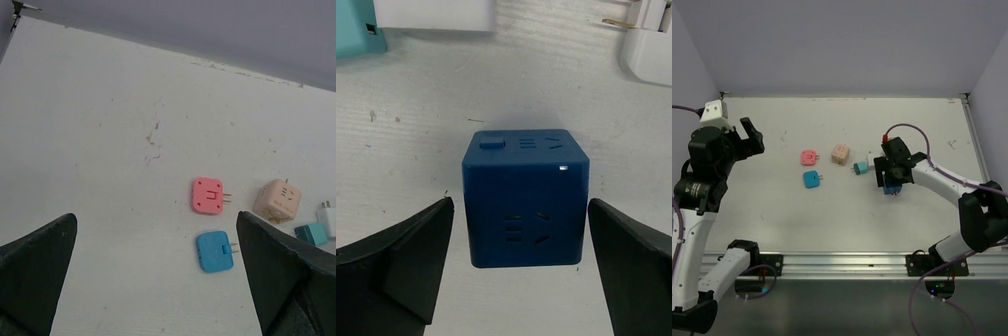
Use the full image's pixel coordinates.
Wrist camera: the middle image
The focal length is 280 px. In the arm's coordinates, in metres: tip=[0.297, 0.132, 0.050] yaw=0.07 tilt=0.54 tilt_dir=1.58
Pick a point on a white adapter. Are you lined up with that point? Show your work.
White adapter: pixel (433, 13)
Spot straight below the gripper: (520, 205)
Gap right in the image ≈ -0.039 m
Gap up in the image ≈ 0.093 m
Image right, in the arm's axes = (cos(yaw), sin(yaw)) = (cos(0.07), sin(0.07)) = (0.998, 0.070)
Image up, in the arm's axes = (-sin(yaw), cos(yaw)) = (-0.070, 0.998)
Move = gap right * image right + gap up * image up = -0.039 * (0.998, 0.070) + 0.093 * (-0.070, 0.998) = (-0.045, 0.090) m
Target = tip + move = (0.297, 0.132) + (-0.045, 0.090) = (0.252, 0.222) m
Length of the move = sqrt((-0.045)^2 + 0.090^2) = 0.101 m
Lined up (within 0.02 m)? 0.101 >= 0.02, so no
